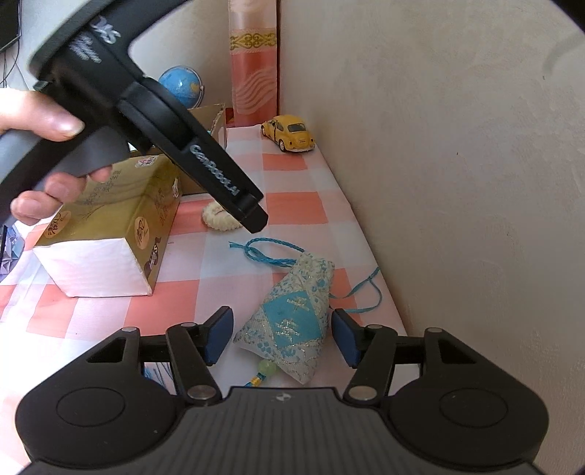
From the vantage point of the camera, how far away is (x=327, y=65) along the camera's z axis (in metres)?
0.298

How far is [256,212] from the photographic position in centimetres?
14.4

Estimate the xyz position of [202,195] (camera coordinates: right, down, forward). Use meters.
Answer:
(-0.092, -0.062, 0.291)

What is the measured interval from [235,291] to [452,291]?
0.143m

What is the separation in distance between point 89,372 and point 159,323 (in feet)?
0.403

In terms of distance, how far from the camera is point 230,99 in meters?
1.119

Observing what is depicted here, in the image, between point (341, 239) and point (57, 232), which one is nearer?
point (57, 232)

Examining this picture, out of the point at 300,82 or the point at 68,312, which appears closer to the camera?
the point at 68,312

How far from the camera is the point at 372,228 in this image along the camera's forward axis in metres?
0.232

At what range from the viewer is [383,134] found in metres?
0.192

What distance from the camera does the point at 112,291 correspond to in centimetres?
17.7

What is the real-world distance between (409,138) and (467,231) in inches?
3.11

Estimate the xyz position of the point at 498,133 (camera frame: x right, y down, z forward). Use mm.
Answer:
(94, -52, 83)

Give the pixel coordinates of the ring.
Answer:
(219, 221)

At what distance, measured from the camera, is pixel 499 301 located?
94mm

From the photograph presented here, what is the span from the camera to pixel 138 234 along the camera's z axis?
16.7cm

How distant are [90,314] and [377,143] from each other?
27.1 centimetres

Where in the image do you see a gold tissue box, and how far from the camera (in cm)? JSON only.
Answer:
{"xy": [110, 219], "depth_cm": 15.9}

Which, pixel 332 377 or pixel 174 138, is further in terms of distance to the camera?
pixel 332 377
